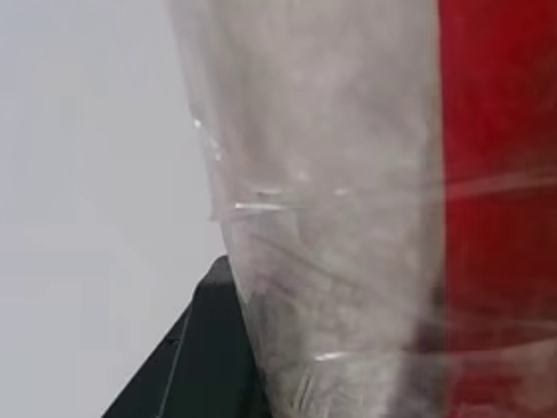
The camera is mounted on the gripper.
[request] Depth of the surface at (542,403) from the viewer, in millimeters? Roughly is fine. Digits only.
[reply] 61
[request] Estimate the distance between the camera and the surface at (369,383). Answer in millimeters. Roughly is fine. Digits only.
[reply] 63
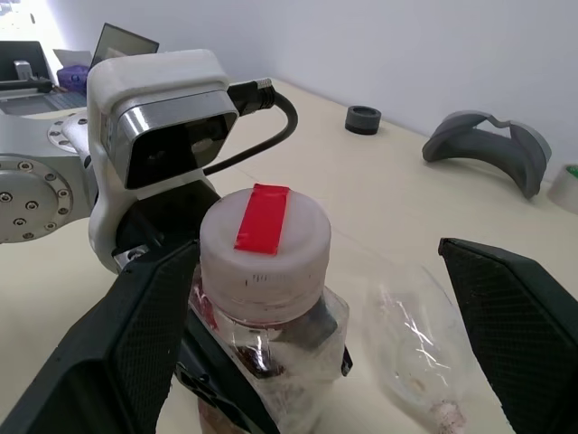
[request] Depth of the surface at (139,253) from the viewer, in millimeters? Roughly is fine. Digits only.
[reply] 152
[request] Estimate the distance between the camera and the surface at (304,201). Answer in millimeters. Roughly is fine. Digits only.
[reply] 120
